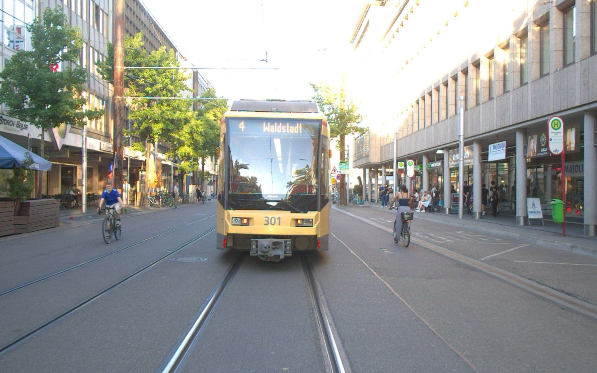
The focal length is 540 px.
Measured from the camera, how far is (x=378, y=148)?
5302 centimetres

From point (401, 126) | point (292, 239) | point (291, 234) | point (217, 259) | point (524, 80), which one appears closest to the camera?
point (291, 234)

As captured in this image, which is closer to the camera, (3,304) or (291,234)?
(3,304)

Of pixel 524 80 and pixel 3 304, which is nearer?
pixel 3 304

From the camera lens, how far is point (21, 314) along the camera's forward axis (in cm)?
679

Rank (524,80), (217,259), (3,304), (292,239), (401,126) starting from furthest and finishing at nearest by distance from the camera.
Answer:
(401,126), (524,80), (217,259), (292,239), (3,304)

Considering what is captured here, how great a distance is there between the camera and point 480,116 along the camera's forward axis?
2575cm

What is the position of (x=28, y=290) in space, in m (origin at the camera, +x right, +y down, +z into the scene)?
(-4.17, 1.52, 8.41)

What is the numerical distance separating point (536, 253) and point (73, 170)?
34.3 m

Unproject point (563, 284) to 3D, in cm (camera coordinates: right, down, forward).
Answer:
(464, 163, 941)

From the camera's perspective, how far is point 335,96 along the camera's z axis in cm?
4914

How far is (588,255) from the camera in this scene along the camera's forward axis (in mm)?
12915

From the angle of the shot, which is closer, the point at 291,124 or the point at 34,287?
the point at 34,287

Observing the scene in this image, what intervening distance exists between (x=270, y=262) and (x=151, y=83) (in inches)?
1102

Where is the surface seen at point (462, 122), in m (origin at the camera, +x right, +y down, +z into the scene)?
(8.33, -3.10, 27.40)

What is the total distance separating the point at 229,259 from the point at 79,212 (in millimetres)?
19753

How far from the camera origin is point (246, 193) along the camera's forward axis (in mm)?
12342

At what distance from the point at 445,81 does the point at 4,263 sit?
86.6 feet

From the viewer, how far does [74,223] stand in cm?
2186

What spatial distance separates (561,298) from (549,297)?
0.25 m

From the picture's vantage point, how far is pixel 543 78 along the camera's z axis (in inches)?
767

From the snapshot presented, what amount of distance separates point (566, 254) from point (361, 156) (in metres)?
49.2

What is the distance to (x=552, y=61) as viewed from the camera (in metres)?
18.9
